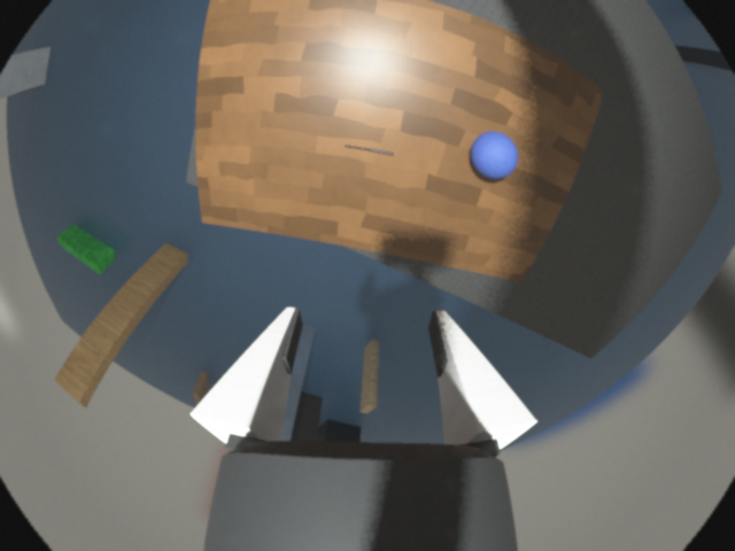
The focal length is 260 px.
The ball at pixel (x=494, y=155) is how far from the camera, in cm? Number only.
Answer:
24.6
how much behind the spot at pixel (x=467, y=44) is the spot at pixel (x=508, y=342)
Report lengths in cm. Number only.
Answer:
150.8
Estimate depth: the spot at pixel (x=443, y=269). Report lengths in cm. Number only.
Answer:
41.4
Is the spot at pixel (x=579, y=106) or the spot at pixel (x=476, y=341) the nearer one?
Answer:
spot at pixel (x=579, y=106)
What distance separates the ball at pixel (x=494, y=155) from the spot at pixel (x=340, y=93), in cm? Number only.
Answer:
19.7
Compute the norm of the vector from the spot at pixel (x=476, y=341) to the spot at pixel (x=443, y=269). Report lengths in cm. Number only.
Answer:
152.9
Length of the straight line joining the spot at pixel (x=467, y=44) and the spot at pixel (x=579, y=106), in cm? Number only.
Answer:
18.7
